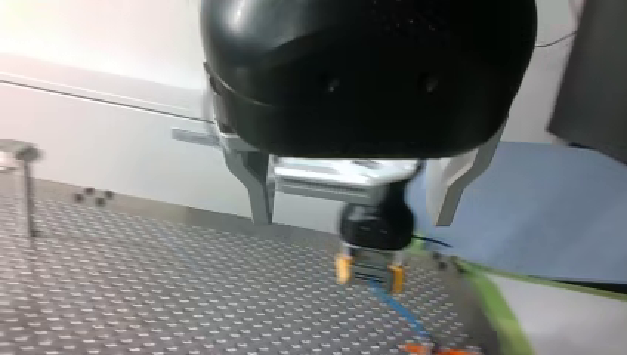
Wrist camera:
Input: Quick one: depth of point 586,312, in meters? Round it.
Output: 0.63 meters
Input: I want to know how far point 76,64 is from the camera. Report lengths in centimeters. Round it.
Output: 109 centimeters
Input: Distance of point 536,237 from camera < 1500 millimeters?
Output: yes
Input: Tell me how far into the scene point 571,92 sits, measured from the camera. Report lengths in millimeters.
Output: 1212 millimeters
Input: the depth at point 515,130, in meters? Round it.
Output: 1.31 meters
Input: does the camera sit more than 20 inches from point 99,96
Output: yes
